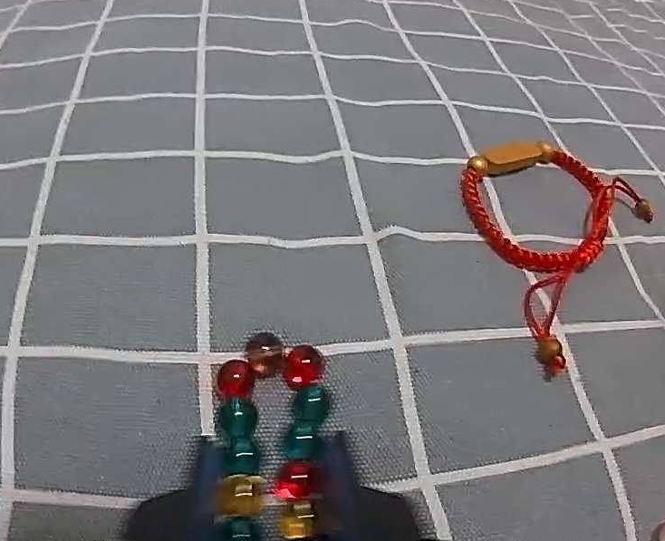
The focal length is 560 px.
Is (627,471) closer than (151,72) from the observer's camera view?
Yes

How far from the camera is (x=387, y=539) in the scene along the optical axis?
8.2 cm

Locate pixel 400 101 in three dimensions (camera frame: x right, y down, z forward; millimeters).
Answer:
(28, -68, 216)

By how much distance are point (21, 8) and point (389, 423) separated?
280 millimetres

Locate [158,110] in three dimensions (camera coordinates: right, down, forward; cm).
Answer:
(-6.2, -5.9, 19.0)

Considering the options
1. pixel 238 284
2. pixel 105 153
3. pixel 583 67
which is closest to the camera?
pixel 238 284

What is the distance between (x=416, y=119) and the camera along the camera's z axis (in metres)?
0.209

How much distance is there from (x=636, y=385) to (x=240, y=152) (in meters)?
0.143

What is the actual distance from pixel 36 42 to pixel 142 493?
21.5 centimetres

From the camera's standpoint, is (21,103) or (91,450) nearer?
(91,450)

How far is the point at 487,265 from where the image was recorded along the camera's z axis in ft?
0.535

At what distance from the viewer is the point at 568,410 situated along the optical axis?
0.134 m

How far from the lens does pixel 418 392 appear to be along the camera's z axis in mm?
132

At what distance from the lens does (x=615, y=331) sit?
0.155 meters

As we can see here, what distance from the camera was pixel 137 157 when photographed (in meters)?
0.172

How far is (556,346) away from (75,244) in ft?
0.444

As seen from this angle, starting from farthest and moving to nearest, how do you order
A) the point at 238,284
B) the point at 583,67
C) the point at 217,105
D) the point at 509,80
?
1. the point at 583,67
2. the point at 509,80
3. the point at 217,105
4. the point at 238,284

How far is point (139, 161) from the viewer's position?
0.559 feet

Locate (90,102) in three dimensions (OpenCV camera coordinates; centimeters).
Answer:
(-8.9, -6.5, 18.9)

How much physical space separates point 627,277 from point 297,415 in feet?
0.405

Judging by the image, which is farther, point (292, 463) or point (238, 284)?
point (238, 284)

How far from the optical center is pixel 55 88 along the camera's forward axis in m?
0.194

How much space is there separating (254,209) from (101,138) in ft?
0.208
